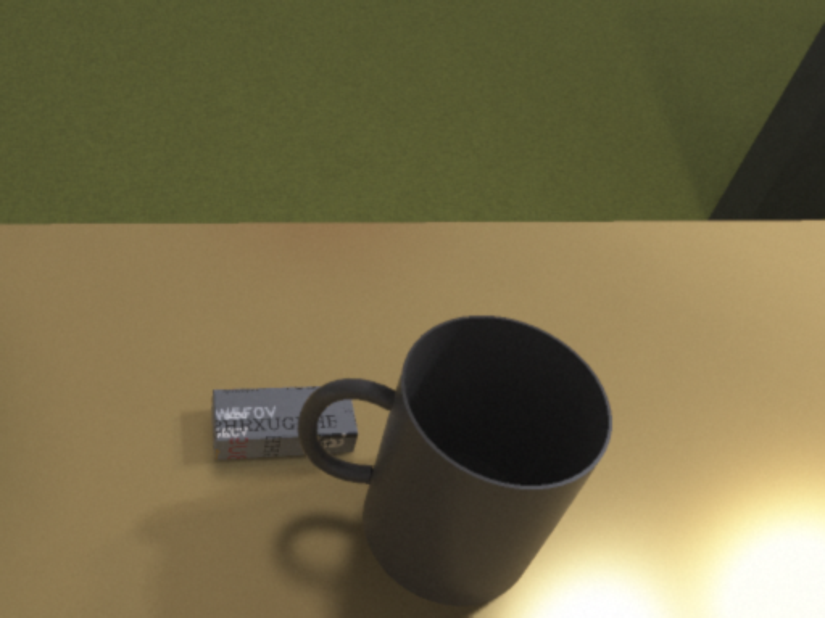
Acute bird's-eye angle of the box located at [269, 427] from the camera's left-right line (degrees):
12
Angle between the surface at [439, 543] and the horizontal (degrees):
89
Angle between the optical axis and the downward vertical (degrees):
46
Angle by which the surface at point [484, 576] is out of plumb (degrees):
1
